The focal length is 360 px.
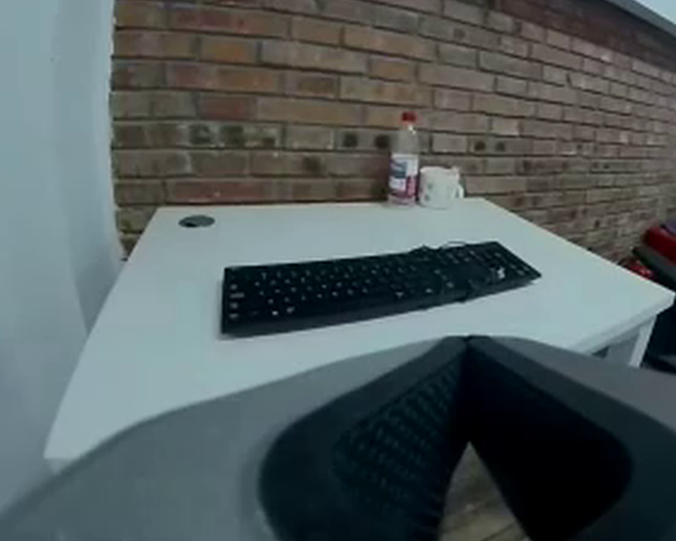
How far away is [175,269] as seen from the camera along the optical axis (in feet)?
1.823

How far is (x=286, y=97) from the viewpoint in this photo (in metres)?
0.732

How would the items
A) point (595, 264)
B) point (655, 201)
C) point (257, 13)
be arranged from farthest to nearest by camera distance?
point (655, 201) > point (257, 13) > point (595, 264)

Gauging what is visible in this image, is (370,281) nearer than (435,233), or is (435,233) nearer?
(370,281)

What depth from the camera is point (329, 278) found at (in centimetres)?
49.6

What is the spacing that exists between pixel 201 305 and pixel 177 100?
0.450 metres

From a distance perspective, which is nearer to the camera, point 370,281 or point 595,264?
point 370,281

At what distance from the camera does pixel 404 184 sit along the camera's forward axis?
2.583 feet

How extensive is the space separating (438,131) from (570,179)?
56.5cm

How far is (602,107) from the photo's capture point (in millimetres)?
934

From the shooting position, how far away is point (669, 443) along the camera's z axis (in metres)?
0.049

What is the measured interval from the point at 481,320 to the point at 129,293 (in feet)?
1.485

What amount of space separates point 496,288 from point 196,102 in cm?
65.9

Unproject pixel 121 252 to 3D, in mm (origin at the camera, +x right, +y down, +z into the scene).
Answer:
(-468, -20, 802)

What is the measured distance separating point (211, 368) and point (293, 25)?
65.1 cm

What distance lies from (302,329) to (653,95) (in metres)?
1.556

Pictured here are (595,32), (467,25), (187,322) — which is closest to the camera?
(187,322)

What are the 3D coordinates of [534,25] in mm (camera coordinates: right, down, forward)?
(521, -672, 752)

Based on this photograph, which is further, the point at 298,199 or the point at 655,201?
the point at 655,201

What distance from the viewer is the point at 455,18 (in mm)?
710

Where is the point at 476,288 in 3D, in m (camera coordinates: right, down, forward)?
(0.183, 0.030, 0.477)

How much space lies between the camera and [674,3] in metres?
0.652

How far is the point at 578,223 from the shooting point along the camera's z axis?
1.120 m
